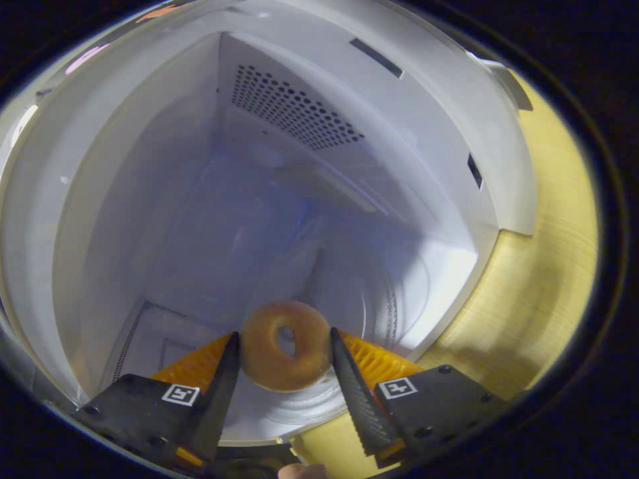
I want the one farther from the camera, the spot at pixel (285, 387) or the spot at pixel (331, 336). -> The spot at pixel (331, 336)
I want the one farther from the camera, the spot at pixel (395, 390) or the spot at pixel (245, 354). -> The spot at pixel (245, 354)
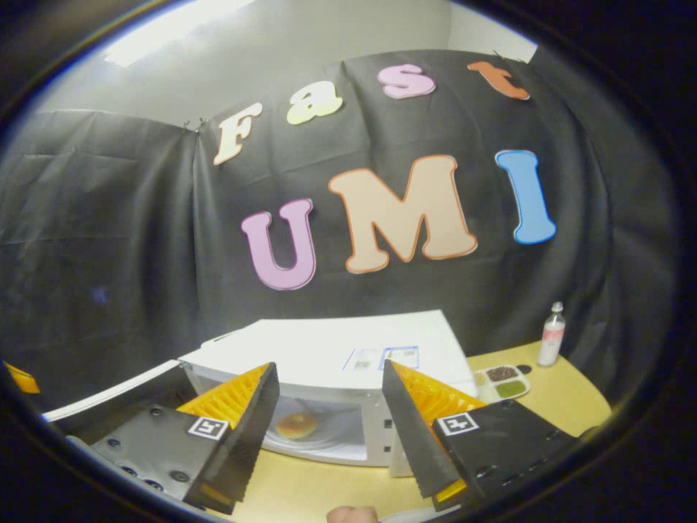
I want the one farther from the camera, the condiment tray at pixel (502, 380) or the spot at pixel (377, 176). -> The spot at pixel (377, 176)
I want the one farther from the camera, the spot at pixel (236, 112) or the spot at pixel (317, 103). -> The spot at pixel (236, 112)
